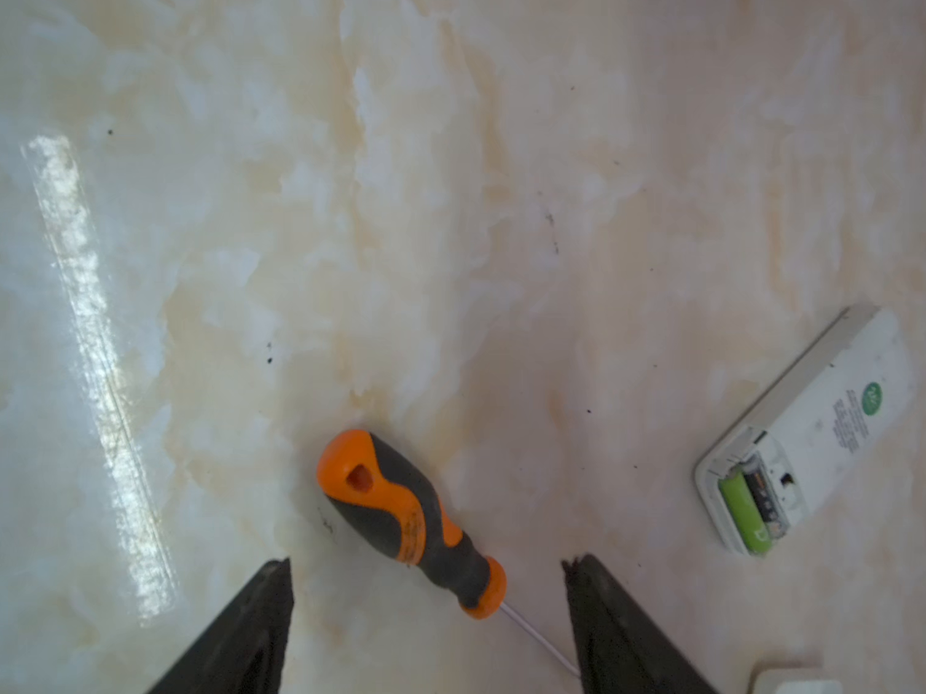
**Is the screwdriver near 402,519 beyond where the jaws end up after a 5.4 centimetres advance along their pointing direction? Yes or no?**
no

